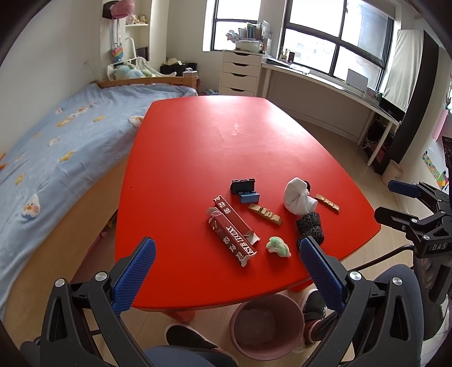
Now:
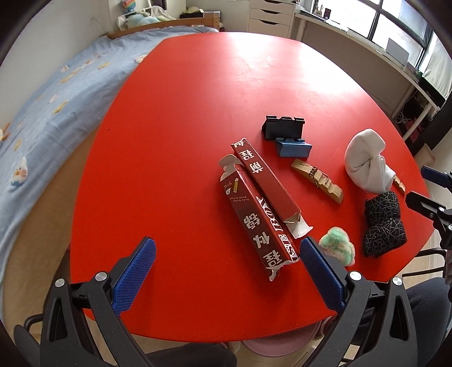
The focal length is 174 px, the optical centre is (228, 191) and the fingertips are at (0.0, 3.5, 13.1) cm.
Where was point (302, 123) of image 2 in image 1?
[253, 182]
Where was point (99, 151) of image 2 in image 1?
[128, 202]
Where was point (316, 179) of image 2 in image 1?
[262, 213]
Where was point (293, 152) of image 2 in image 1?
[249, 200]
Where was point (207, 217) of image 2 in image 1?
[202, 241]
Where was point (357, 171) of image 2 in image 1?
[290, 204]
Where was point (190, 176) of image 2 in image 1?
[191, 219]
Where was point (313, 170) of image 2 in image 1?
[260, 208]
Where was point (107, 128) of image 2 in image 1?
[130, 186]
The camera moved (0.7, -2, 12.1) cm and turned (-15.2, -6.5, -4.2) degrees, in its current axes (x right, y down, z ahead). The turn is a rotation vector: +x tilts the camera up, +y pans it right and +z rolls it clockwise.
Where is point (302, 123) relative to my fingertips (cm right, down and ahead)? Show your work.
In image 1: (253, 182)
Lens distortion: too large to triangulate
Depth by eye ≈ 15.3 cm
Right of the camera ≈ 7.4 cm
Down from the camera ≈ -6.7 cm
Offset = (right, down, depth) - fingertips = (7.4, -6.7, 15.3) - (0.0, 3.5, 13.1) = (7.4, -10.2, 2.2) cm
Between the fingers? no
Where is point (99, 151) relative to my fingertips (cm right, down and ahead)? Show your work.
In image 1: (128, 202)
Lens distortion: too large to triangulate
Depth by eye ≈ 15.4 cm
Right of the camera ≈ -14.5 cm
Down from the camera ≈ -4.5 cm
Offset = (right, down, depth) - fingertips = (-14.5, -4.5, 15.4) - (0.0, 3.5, 13.1) = (-14.5, -8.0, 2.3) cm
Between the fingers? no
